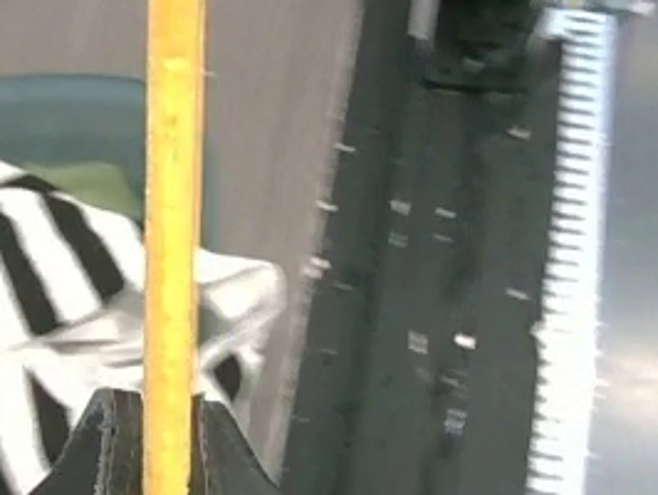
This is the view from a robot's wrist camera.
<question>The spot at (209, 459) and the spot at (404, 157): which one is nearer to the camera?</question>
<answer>The spot at (209, 459) is the nearer one.</answer>
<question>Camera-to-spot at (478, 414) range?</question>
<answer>57.6 cm, roughly.</answer>
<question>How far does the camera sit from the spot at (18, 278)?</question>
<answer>Its depth is about 45.7 cm.</answer>
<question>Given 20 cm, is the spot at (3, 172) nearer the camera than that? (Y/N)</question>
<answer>N</answer>
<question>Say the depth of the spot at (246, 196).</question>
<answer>About 64.8 cm from the camera.</answer>
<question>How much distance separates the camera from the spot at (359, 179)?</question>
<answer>65.9 cm or so.</answer>
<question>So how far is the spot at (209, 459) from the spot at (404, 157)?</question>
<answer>Approximately 55.6 cm.</answer>
